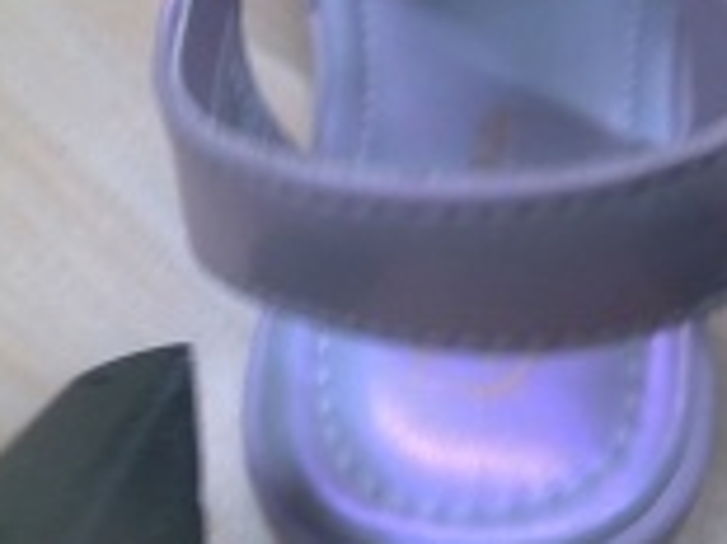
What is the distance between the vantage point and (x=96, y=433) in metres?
0.078

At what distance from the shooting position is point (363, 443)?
0.117 metres

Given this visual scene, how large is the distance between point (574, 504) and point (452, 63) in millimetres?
64

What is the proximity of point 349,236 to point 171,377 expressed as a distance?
0.023m

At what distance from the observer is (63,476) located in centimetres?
7.2

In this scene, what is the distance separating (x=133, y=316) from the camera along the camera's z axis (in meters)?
0.145

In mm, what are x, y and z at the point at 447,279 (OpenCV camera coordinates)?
(7, 1, 77)

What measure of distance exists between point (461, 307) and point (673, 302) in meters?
0.016

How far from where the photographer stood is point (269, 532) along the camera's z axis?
12.2cm

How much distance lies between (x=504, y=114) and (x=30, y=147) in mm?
79

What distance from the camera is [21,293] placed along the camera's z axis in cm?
15.0

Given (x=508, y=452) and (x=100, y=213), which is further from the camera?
(x=100, y=213)

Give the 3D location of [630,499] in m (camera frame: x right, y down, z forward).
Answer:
(0.029, 0.025, 0.107)

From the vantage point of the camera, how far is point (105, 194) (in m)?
0.161

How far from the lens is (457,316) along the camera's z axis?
0.078 metres

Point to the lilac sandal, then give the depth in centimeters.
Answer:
(494, 255), 7.5 centimeters

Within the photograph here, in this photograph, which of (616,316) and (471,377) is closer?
(616,316)
